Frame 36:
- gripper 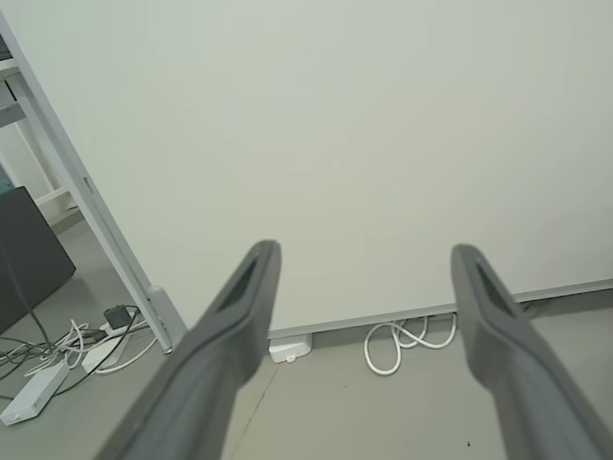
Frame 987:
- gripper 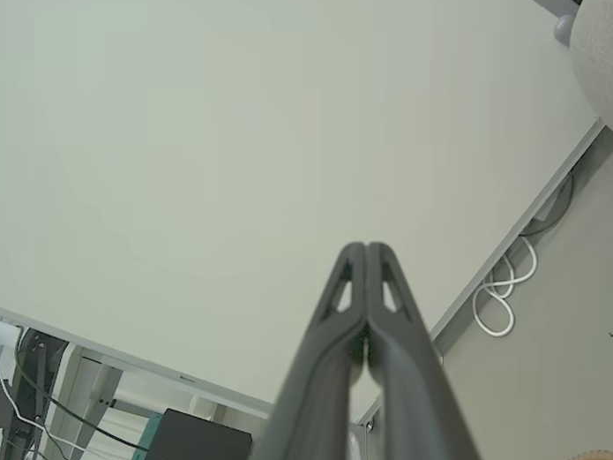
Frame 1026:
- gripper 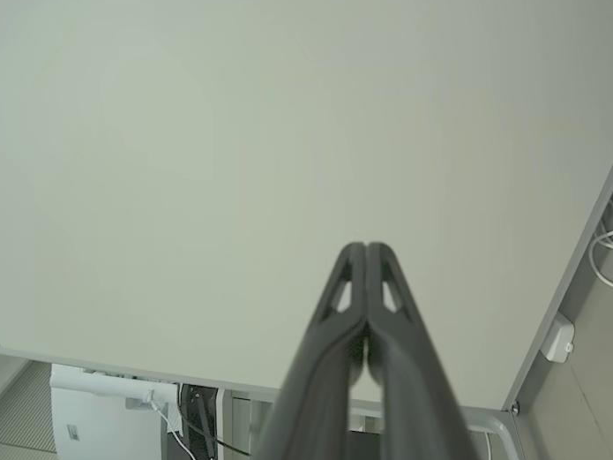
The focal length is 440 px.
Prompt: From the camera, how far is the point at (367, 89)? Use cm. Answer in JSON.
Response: {"estimate_cm": 67.5}

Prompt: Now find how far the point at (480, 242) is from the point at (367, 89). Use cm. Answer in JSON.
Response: {"estimate_cm": 35.0}

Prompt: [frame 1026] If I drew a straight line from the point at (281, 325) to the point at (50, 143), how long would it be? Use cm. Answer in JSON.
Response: {"estimate_cm": 53.0}

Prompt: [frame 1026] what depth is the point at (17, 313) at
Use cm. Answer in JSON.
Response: {"estimate_cm": 99.6}

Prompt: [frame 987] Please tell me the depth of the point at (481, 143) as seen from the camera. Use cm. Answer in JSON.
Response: {"estimate_cm": 70.9}

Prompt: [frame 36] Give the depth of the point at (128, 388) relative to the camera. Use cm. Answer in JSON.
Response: {"estimate_cm": 114.0}

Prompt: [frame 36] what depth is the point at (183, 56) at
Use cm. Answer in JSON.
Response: {"estimate_cm": 74.8}

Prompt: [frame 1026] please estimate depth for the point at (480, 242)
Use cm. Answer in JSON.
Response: {"estimate_cm": 77.5}

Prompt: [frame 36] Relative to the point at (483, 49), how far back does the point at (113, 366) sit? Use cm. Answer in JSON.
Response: {"estimate_cm": 66.9}

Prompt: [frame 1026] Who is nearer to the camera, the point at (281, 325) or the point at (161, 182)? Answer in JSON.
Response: {"estimate": "point at (161, 182)"}

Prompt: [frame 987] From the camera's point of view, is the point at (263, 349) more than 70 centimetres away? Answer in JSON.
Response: {"estimate": true}

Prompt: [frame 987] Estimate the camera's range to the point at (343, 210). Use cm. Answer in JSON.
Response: {"estimate_cm": 78.9}

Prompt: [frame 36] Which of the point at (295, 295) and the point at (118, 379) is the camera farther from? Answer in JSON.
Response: {"estimate": "point at (118, 379)"}

